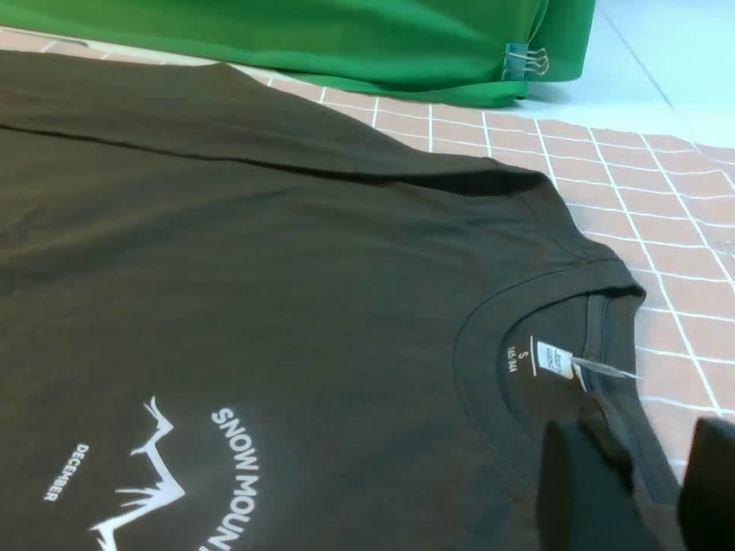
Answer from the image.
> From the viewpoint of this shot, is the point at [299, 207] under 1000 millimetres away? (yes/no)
yes
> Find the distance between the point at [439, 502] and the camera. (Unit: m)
0.282
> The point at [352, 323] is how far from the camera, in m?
0.368
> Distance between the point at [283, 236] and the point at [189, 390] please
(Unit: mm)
136
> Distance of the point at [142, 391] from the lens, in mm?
312
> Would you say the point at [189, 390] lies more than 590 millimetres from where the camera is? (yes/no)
no
